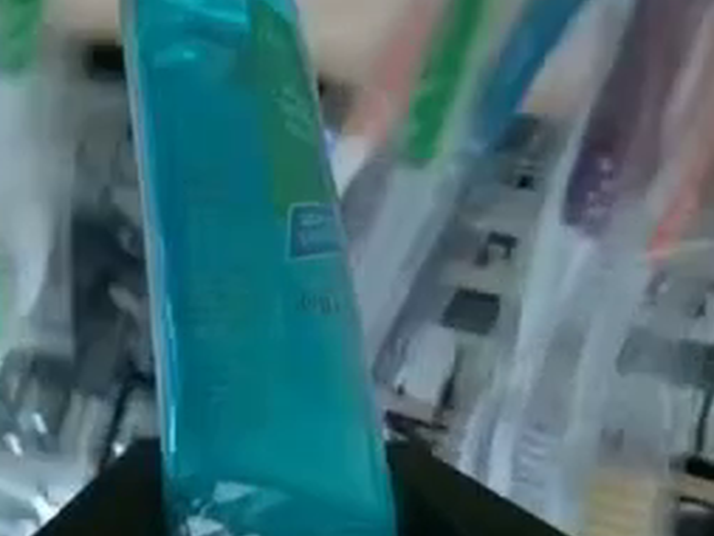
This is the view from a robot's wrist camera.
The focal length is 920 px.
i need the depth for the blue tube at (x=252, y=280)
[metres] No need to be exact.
0.09

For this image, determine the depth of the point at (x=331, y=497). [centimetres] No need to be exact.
8

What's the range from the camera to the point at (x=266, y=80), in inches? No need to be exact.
4

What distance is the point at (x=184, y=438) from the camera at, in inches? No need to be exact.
3

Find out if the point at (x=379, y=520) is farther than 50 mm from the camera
yes

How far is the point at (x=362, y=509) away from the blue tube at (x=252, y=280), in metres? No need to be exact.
0.02

